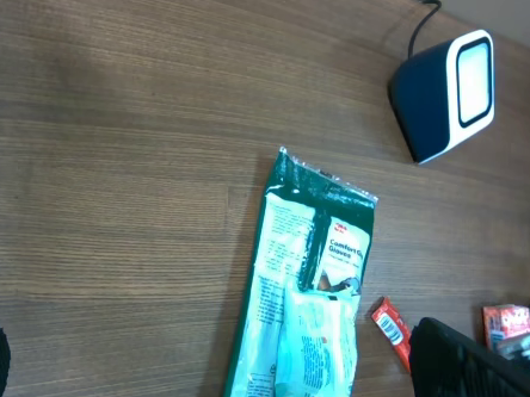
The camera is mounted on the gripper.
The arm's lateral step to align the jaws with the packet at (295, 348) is 2.7 inches to the right.
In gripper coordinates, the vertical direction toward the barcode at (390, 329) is down.
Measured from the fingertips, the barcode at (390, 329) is 14.6 inches away.
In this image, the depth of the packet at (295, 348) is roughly 12.5 inches.
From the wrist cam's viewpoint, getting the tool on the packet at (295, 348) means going down.
